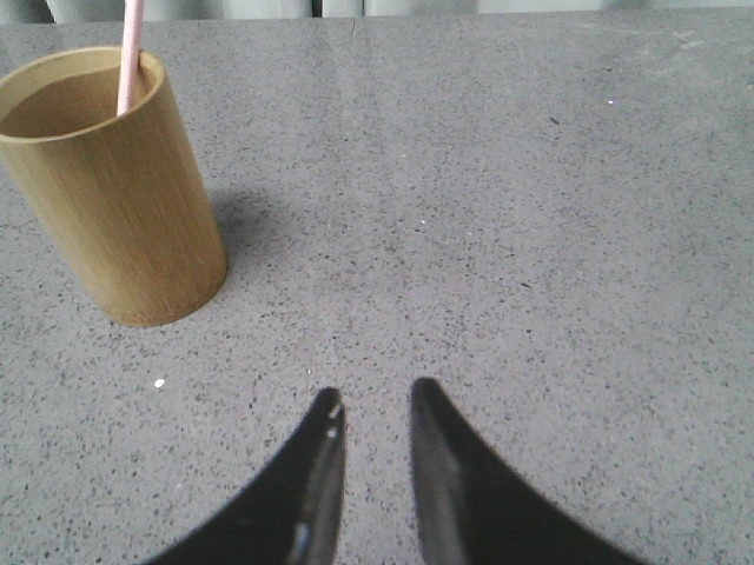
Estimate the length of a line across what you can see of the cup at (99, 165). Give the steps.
Actual size ~ 14.6 cm
Opposite edges: (62, 52), (152, 325)
Apparent size = sqrt((152 - 62)**2 + (325 - 52)**2) = 287 px
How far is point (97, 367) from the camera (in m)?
0.314
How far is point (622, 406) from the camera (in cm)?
28.7
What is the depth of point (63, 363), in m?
0.317
